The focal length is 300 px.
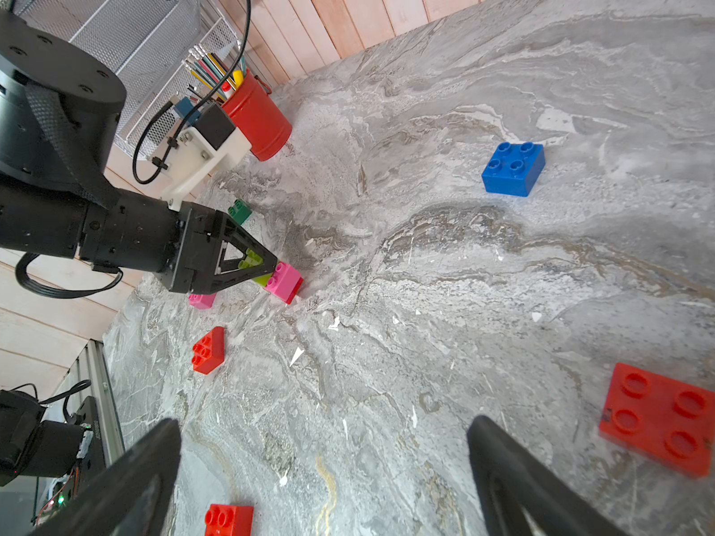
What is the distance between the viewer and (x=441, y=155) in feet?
1.049

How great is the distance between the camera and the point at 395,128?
0.388 metres

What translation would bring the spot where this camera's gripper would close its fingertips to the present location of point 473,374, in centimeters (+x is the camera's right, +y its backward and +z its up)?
(8.4, -11.2, -1.6)

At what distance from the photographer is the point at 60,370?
60.8cm

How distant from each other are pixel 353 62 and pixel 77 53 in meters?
0.501

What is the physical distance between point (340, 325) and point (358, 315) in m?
0.021

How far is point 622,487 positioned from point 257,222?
1.505 ft

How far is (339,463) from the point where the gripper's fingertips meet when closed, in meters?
0.154

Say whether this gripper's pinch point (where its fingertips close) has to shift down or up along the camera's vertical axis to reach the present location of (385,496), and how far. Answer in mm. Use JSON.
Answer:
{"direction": "down", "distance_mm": 89}

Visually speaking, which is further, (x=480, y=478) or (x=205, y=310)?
(x=205, y=310)

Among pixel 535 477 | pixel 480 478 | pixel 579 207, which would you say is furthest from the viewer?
pixel 579 207

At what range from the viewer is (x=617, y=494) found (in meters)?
0.154

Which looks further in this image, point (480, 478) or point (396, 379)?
point (396, 379)

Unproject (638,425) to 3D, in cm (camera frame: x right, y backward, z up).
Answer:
(12.1, -14.5, -6.4)

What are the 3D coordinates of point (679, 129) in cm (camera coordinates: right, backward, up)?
(20.6, -21.5, 8.4)

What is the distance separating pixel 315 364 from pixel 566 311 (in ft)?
0.639

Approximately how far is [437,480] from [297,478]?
112mm

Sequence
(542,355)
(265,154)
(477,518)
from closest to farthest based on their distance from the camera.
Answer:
(477,518)
(542,355)
(265,154)

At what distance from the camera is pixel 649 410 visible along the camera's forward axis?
14.8 cm

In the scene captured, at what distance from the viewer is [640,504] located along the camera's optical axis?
0.491ft

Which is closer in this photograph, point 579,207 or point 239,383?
point 579,207

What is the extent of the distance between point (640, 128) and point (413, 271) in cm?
17.9

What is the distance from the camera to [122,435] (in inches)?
15.53

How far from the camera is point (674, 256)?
18.6 centimetres

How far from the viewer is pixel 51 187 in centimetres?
16.1

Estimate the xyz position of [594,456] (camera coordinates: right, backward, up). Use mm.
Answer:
(116, -163, -87)

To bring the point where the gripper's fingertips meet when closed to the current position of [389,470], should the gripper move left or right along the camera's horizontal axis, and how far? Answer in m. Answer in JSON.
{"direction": "right", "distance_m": 0.030}
